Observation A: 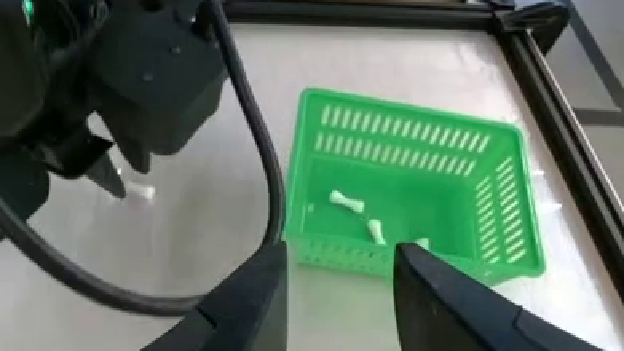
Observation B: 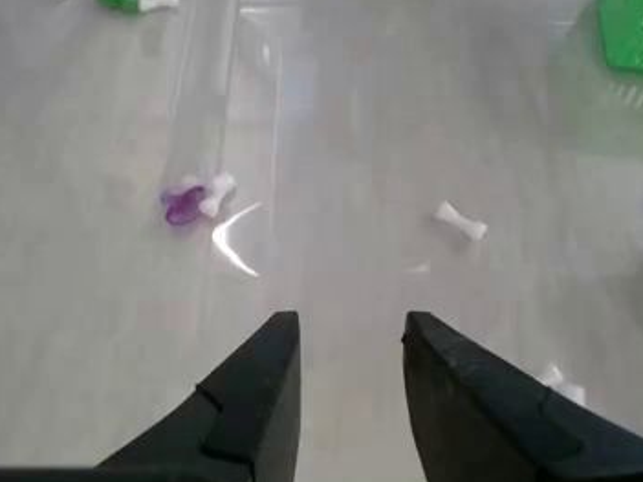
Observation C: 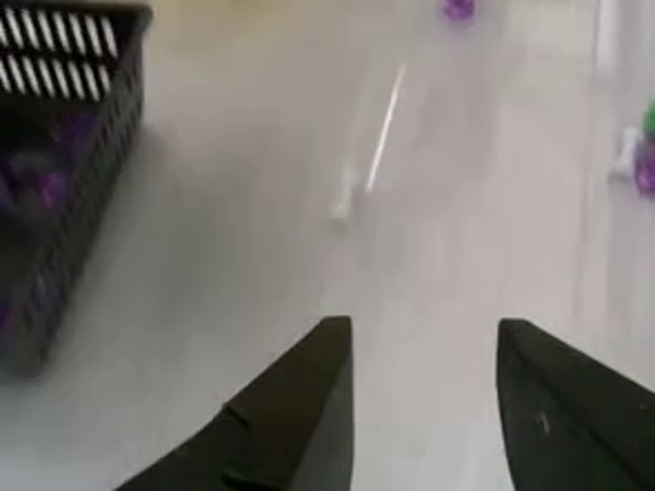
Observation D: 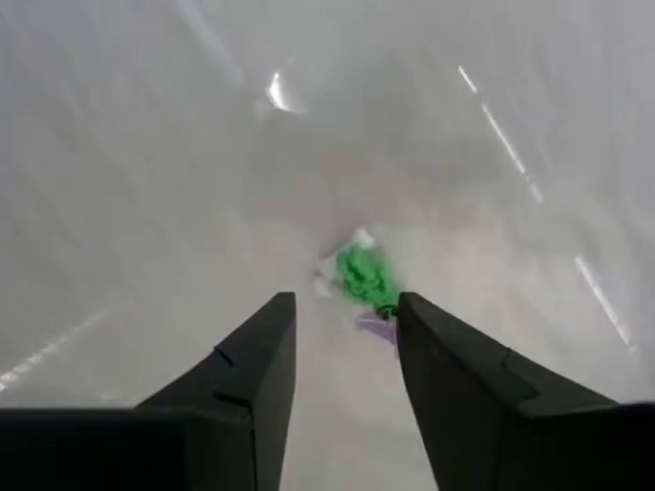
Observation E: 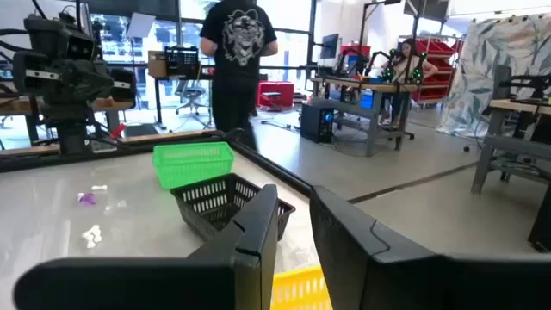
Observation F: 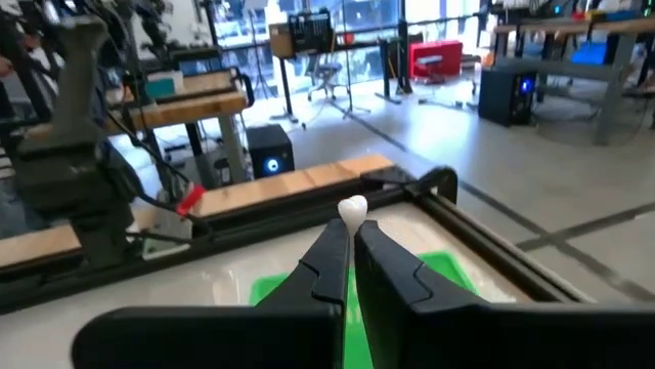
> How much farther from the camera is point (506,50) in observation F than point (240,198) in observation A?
301.6 cm
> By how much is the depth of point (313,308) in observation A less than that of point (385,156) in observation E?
309.4 cm
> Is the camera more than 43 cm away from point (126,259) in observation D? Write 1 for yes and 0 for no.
0
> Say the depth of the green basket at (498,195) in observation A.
roughly 34.8 cm
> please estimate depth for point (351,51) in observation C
roughly 34.1 cm
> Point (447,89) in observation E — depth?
roughly 427.7 cm
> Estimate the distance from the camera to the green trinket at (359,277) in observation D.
roughly 17.3 cm
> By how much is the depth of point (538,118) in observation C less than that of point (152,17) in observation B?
6.2 cm
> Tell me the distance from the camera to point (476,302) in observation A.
roughly 7.8 cm
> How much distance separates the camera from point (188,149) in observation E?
roughly 60.2 cm
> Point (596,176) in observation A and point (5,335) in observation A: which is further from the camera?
point (596,176) in observation A
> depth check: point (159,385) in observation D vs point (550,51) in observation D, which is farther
point (159,385) in observation D
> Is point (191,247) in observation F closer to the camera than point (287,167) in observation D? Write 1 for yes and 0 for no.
0
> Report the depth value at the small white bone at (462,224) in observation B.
roughly 28.0 cm
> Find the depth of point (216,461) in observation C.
roughly 6.5 cm
